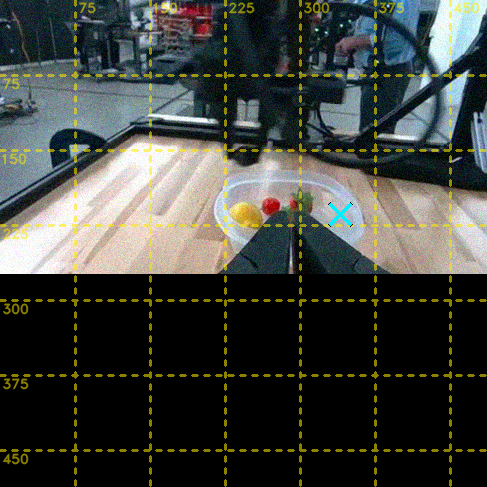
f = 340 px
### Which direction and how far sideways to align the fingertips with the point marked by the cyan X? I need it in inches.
3.8 inches right

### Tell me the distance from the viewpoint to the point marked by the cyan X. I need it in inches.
18.9 inches

